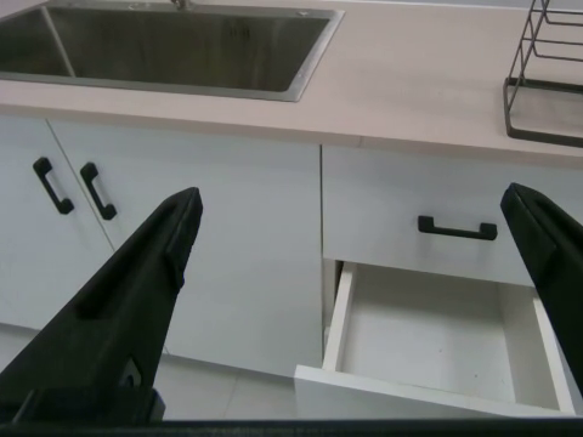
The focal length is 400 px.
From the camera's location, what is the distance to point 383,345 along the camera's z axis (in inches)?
26.86

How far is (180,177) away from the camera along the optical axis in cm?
57.0

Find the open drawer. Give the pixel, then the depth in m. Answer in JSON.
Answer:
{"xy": [437, 340], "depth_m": 0.681}

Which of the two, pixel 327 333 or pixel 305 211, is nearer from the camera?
pixel 305 211

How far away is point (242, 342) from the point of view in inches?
32.68

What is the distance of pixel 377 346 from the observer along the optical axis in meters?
0.681

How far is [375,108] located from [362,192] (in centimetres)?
10.6

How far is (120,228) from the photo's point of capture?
26.70 inches

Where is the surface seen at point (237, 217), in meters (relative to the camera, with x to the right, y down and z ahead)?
(-0.078, -0.001, 0.596)

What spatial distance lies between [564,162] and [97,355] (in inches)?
18.57

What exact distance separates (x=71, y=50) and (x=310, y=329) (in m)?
0.838

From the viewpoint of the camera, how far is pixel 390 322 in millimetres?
712

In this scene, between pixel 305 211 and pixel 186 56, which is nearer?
pixel 305 211

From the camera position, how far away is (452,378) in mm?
632

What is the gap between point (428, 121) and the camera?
46.1cm

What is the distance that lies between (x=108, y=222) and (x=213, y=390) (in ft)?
1.649

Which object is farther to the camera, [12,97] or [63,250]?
[63,250]

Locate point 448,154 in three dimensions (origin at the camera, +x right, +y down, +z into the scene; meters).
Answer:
(0.175, -0.071, 0.430)
